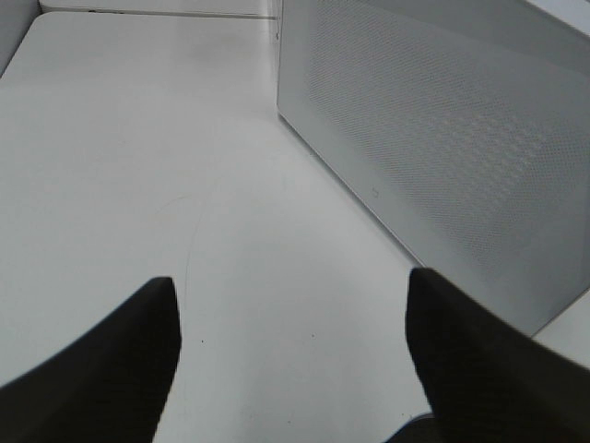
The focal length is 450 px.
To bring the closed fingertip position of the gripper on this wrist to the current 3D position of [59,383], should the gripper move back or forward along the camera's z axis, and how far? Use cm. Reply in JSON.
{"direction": "back", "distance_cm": 4.8}

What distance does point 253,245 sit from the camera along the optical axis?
0.441 m

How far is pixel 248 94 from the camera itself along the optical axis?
59.1cm

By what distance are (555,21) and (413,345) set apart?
200mm

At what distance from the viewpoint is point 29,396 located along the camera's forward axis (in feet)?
0.227

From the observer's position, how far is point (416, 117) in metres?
0.351

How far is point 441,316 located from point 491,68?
0.225 m

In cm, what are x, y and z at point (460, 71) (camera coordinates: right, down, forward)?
(10.9, -8.4, 29.8)

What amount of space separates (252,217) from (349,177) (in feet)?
0.359

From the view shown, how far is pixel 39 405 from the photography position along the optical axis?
6.6 centimetres

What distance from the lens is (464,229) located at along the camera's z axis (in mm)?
349

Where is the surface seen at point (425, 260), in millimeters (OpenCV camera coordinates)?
(119, 54, 412)

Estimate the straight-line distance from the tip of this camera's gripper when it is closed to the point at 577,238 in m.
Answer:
0.220

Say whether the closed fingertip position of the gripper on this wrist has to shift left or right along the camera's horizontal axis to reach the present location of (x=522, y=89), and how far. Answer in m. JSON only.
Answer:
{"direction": "right", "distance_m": 0.131}

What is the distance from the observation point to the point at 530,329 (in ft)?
1.075

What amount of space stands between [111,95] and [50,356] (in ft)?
1.115

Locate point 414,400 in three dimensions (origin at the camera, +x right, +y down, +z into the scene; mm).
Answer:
(93, 153, 352)

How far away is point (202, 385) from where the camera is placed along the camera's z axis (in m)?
0.355

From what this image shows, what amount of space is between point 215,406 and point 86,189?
0.267 meters

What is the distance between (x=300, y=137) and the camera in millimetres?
545

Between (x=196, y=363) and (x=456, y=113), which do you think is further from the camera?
(x=196, y=363)

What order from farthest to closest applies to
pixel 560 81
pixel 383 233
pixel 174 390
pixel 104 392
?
1. pixel 383 233
2. pixel 174 390
3. pixel 560 81
4. pixel 104 392

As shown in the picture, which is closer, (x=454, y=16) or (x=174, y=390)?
(x=454, y=16)

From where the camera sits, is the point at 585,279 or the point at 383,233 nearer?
the point at 585,279

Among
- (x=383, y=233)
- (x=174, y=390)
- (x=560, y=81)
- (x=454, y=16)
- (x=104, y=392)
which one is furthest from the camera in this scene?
(x=383, y=233)

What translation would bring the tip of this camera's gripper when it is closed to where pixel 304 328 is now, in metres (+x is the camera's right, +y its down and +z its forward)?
(0.010, 0.076, 0.267)

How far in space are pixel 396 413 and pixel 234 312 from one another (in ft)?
0.499
